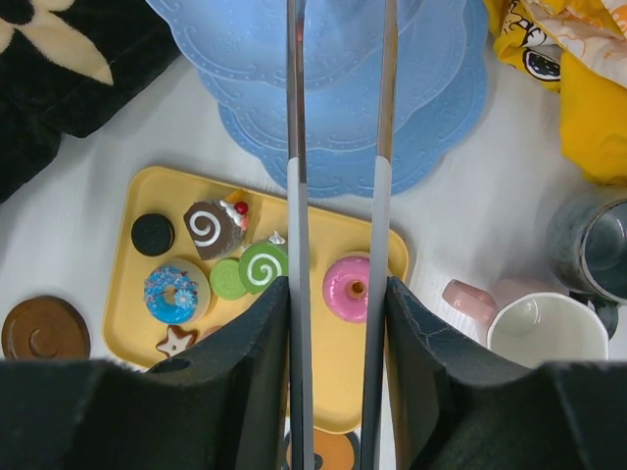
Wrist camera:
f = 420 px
the spot at pixel [154, 147] vs the spot at pixel [578, 193] farther: spot at pixel [154, 147]
the spot at pixel [155, 198] depth (from camera) (m): 0.471
estimated depth of the spot at pixel [522, 286] (m): 0.327
the spot at pixel [395, 391] distance to camera (m): 0.108
